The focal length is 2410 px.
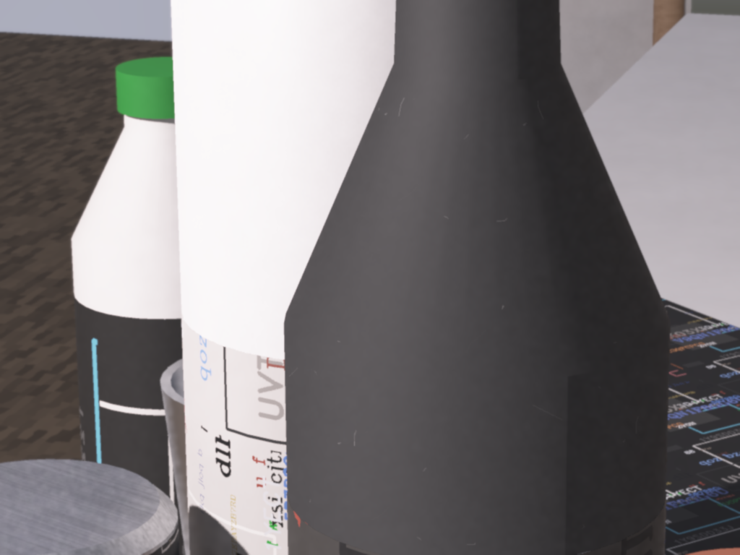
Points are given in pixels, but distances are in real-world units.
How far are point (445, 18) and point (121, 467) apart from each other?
13.47 inches

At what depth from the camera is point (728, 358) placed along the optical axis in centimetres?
85.6

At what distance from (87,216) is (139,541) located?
22.9 cm

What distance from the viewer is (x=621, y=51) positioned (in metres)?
2.173

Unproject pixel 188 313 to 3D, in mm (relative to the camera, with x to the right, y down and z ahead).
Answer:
(-43, 8, 570)

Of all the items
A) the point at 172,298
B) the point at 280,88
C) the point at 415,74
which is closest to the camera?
the point at 415,74

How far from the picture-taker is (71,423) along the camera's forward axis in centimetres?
318.0

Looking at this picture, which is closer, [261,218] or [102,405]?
[261,218]

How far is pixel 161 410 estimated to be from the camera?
0.745 metres

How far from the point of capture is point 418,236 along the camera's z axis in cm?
44.4

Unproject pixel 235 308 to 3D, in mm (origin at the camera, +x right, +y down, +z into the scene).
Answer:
(-31, 7, 551)

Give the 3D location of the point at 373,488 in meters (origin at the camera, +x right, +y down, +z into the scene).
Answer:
(0.001, 0.039, 0.451)

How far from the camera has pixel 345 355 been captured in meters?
0.448

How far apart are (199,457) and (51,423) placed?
2634 millimetres

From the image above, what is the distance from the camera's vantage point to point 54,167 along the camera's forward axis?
450.0 cm

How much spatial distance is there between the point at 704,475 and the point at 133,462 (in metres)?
0.178

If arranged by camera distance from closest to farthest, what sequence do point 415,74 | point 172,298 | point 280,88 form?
point 415,74
point 280,88
point 172,298

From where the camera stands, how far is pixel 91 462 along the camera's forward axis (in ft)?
1.895

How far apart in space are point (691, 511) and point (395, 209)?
0.988 feet

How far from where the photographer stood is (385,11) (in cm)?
52.2

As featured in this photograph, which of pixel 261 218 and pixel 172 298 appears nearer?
pixel 261 218

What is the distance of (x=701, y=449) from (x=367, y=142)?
1.117 ft
